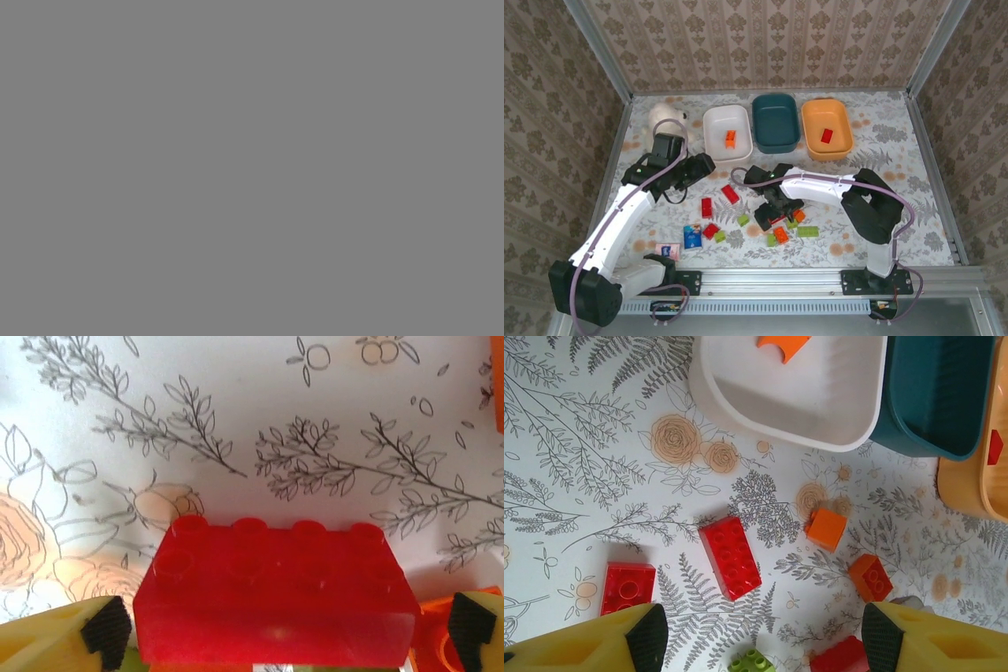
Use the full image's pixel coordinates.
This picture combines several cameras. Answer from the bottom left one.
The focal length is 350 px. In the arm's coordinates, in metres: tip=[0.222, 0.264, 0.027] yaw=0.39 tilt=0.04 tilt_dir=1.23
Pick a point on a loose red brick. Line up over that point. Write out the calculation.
Loose red brick: pixel (274, 577)
Spot straight below the gripper: (289, 610)
Gap right in the image: about -0.004 m
Gap up in the image: about 0.018 m
Image right, in the arm's axes = (cos(yaw), sin(yaw)) = (cos(0.39), sin(0.39)) = (0.925, 0.380)
Image up, in the arm's axes = (-sin(yaw), cos(yaw)) = (-0.380, 0.925)
Move = gap right * image right + gap up * image up = -0.004 * (0.925, 0.380) + 0.018 * (-0.380, 0.925) = (-0.011, 0.015) m
Goal = tip + move = (0.222, 0.264) + (-0.011, 0.015) = (0.211, 0.279) m
Distance to move = sqrt((-0.011)^2 + 0.015^2) = 0.019 m
Lined up already (within 0.02 m)? 0.019 < 0.02, so yes
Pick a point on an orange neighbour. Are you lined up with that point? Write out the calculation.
Orange neighbour: pixel (431, 647)
Spot straight below the gripper: (289, 610)
Gap right in the image: about 0.042 m
Gap up in the image: about -0.017 m
Image right, in the arm's axes = (cos(yaw), sin(yaw)) = (cos(0.39), sin(0.39)) = (0.925, 0.380)
Image up, in the arm's axes = (-sin(yaw), cos(yaw)) = (-0.380, 0.925)
Move = gap right * image right + gap up * image up = 0.042 * (0.925, 0.380) + (-0.017) * (-0.380, 0.925) = (0.045, 0.000) m
Goal = tip + move = (0.222, 0.264) + (0.045, 0.000) = (0.267, 0.264) m
Distance to move = sqrt(0.045^2 + 0.000^2) = 0.045 m
Lined up (within 0.02 m)? 0.045 >= 0.02, so no
